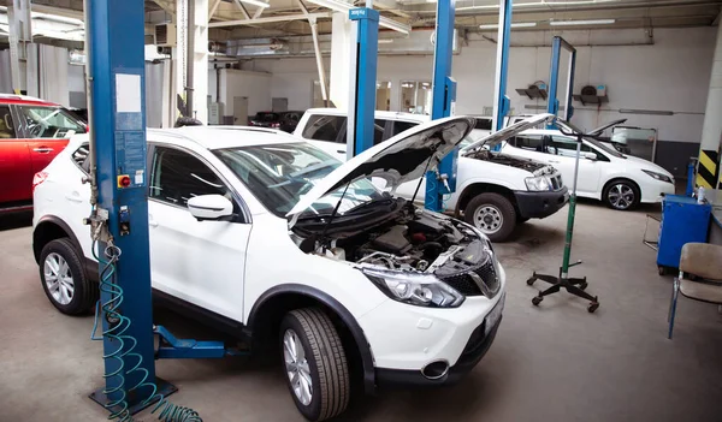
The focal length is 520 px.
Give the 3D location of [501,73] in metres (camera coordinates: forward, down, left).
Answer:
(7.49, -1.96, -2.00)

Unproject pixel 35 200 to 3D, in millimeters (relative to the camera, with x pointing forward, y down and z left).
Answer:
(3984, -82, 2471)

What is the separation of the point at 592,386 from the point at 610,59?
13.9 m

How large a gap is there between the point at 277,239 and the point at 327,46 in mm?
17142

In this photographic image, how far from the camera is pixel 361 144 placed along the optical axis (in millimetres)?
4961

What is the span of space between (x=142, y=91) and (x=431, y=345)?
189 cm

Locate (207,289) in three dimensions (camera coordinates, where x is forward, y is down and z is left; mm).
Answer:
(3100, 462, 906)

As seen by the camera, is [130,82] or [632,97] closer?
[130,82]

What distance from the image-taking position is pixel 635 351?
3.88 meters

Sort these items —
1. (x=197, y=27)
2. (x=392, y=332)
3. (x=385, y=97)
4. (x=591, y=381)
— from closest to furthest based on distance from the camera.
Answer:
(x=392, y=332), (x=591, y=381), (x=197, y=27), (x=385, y=97)

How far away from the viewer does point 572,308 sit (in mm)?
4676

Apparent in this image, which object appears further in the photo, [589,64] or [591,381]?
[589,64]

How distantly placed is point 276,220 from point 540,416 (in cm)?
186

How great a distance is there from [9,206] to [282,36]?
47.1 feet

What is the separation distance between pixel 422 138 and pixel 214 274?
1455 millimetres

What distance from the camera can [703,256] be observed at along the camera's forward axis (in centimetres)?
419

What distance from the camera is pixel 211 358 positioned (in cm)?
335

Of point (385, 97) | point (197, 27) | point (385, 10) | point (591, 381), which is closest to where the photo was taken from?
point (591, 381)

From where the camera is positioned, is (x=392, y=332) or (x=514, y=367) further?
(x=514, y=367)

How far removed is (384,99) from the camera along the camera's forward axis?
19.9 m

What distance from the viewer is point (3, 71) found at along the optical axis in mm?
14680

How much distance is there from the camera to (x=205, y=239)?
306 centimetres

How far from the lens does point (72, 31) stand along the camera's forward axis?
17.8m
